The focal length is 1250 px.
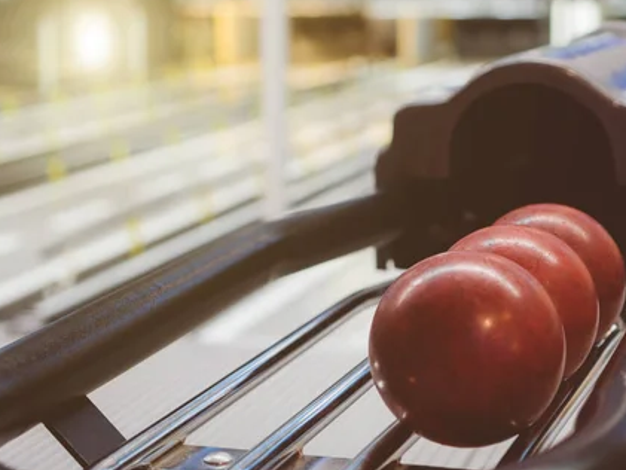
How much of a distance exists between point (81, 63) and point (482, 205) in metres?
10.2

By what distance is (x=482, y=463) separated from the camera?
8.21 feet

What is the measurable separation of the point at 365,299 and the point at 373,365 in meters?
0.85

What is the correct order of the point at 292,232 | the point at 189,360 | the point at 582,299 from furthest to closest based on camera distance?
the point at 189,360 → the point at 292,232 → the point at 582,299

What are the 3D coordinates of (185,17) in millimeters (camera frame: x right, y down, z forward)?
(-1523, -2595, 14916)

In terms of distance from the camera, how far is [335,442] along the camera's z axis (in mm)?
2621

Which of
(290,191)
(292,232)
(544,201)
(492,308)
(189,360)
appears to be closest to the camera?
(492,308)

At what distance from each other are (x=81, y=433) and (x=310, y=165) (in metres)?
6.46

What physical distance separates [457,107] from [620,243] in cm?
44

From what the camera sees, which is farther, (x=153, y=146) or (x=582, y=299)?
(x=153, y=146)

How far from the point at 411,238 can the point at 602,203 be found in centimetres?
41

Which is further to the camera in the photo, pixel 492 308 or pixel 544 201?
pixel 544 201

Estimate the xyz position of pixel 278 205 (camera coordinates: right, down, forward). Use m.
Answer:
(-0.11, -0.10, 4.14)

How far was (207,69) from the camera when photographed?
44.7ft

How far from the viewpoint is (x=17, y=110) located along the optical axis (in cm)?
1023

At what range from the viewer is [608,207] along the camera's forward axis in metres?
2.56

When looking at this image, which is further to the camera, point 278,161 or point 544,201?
point 278,161

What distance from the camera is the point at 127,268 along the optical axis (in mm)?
5022

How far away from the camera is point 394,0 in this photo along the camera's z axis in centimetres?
808

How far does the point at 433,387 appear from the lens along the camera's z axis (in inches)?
59.9

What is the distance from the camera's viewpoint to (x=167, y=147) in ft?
28.8

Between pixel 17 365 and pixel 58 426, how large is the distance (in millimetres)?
114

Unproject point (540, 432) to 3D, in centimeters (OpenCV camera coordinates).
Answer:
(31, 27, 171)
